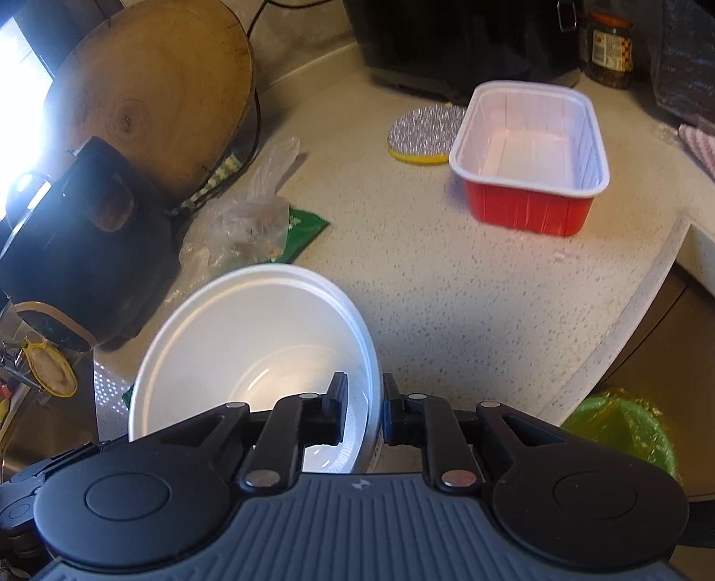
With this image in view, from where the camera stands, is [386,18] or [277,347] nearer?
[277,347]

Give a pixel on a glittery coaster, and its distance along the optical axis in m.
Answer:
(425, 130), 0.325 m

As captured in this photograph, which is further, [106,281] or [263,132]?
[263,132]

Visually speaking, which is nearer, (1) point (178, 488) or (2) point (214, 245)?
(1) point (178, 488)

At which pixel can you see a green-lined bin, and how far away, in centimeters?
(626, 429), 38.9 centimeters

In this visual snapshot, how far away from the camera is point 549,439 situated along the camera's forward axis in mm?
67

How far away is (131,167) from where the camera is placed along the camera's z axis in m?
0.281

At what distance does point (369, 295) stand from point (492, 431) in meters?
0.183

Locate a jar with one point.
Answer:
(607, 40)

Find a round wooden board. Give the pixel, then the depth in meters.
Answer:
(148,90), 0.313 meters

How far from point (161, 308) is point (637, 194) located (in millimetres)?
507

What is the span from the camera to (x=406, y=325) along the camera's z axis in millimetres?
227

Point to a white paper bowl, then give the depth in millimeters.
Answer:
[250,344], 179 millimeters

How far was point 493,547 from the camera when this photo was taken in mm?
39

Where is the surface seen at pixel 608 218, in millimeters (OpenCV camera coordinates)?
(207, -70, 217)

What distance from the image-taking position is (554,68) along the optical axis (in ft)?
0.884

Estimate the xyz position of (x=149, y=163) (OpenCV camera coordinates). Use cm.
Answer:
(-29.8, -19.3, 36.7)

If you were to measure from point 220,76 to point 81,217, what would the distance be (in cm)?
26.3

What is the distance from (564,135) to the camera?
0.901ft

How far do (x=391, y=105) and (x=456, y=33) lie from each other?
15.9cm

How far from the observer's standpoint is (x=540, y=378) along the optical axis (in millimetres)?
179

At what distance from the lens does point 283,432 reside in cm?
7.1
